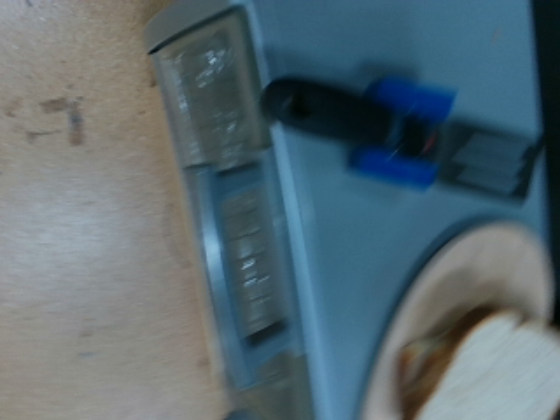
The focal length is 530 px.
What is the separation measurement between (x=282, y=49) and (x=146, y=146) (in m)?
0.26

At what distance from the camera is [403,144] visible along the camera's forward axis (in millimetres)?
277

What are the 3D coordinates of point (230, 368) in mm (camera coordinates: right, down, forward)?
(-33, 92, 308)

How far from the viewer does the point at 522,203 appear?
1.211 feet

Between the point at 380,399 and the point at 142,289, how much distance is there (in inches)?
11.40

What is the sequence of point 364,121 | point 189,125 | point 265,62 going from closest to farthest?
point 364,121
point 265,62
point 189,125

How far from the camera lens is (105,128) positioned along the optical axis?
0.50 metres

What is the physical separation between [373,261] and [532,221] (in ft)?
0.41

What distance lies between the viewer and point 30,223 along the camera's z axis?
0.49m

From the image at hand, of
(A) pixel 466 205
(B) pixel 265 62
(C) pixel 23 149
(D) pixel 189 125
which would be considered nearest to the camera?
(B) pixel 265 62

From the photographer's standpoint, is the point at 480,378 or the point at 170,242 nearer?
the point at 480,378

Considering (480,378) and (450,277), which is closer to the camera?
(480,378)

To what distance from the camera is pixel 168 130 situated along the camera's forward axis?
0.45 m

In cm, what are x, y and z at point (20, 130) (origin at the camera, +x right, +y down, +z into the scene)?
(-23.7, -6.8, 47.7)

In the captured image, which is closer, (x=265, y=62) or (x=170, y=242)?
(x=265, y=62)

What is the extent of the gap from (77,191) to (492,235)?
0.36m

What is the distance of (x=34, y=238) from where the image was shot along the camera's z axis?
0.50m

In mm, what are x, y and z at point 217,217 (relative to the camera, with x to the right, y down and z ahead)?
(-38, 5, 287)

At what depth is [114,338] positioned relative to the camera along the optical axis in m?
0.54

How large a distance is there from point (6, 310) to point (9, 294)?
15 mm

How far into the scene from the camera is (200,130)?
1.454ft

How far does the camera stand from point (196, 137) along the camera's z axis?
1.453ft

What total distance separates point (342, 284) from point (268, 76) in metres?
0.13
